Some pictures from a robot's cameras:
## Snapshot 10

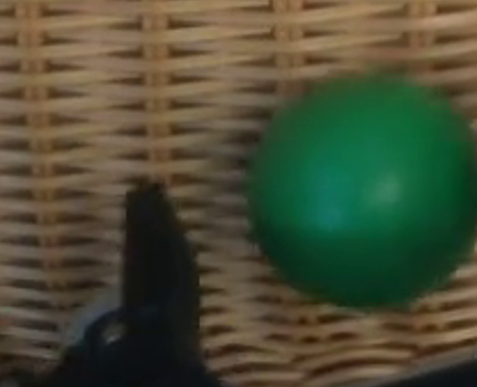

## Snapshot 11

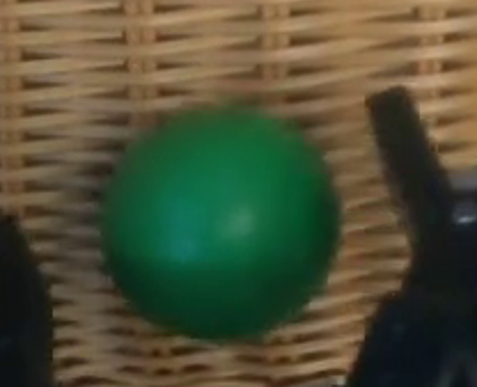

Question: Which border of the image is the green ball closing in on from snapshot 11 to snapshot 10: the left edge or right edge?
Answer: right edge

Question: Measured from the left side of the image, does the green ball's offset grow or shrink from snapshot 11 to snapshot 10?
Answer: grow

